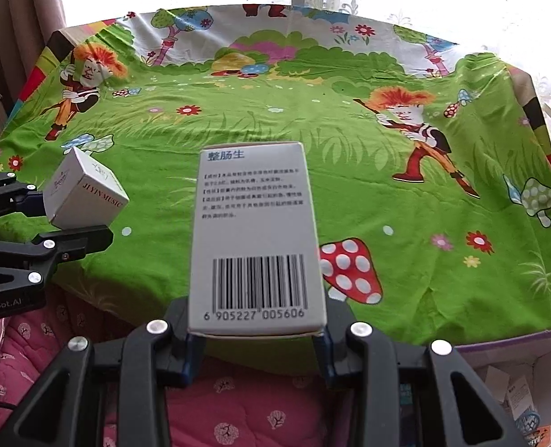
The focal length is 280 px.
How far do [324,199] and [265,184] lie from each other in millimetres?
169

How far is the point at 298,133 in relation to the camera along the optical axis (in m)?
0.317

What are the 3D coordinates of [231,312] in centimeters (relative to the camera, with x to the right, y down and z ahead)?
(-1.2, 2.5, 7.3)

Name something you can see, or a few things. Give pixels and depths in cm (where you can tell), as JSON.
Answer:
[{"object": "open purple-edged carton", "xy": [531, 376]}, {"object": "pink quilt", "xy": [238, 423], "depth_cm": 17.0}, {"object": "tall grey medicine box", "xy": [256, 238], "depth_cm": 8.2}]

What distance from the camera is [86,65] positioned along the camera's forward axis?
1.236ft

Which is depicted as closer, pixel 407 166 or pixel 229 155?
pixel 229 155

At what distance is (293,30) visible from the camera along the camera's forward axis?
49.1cm

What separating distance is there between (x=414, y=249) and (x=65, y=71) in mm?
617

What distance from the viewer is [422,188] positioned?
266 mm

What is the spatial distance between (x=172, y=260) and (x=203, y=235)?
0.440ft

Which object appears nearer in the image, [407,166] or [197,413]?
[197,413]

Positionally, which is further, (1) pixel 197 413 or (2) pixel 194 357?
(1) pixel 197 413

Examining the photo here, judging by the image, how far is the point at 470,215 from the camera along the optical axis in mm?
242

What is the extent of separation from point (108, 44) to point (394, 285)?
2.153 ft

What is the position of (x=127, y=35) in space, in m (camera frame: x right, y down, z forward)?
(-0.339, -0.431, 0.460)

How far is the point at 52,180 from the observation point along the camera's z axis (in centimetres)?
13.1

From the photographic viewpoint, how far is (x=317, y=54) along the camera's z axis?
0.481 meters

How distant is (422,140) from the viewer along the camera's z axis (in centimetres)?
33.8
